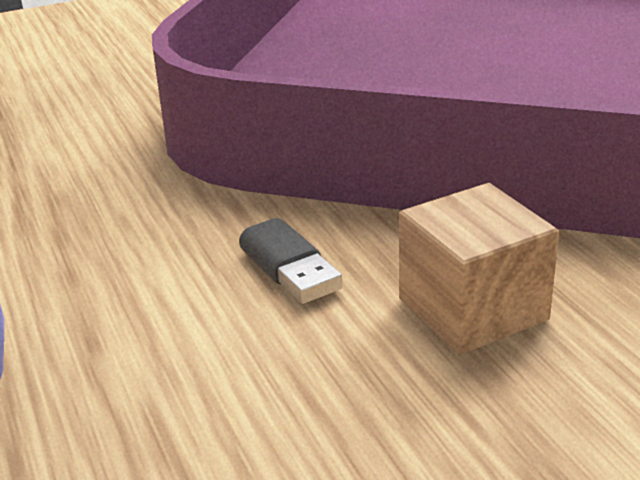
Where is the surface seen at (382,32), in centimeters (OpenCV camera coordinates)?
(2.5, -8.4, 39.4)

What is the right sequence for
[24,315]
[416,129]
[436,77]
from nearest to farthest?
[24,315] < [416,129] < [436,77]

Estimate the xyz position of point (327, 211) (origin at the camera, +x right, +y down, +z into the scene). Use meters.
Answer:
(0.002, -0.008, 0.281)

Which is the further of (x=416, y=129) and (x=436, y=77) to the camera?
(x=436, y=77)

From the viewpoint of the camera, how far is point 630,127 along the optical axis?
24.6 centimetres

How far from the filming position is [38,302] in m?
0.249

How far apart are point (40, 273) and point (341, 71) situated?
149mm

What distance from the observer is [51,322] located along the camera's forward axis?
24.1cm

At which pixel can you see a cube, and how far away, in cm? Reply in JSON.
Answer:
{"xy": [476, 266], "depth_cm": 21.1}

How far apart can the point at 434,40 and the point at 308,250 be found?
165mm

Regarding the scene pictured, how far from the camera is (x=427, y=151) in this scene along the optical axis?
0.267m

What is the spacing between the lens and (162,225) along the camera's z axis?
0.914 ft

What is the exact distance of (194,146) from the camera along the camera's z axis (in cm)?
29.5

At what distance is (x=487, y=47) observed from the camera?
375mm

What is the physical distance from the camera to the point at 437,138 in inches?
10.41

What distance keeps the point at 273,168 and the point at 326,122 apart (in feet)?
0.078

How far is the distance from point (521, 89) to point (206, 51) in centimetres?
11.2

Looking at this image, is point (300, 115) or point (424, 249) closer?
point (424, 249)
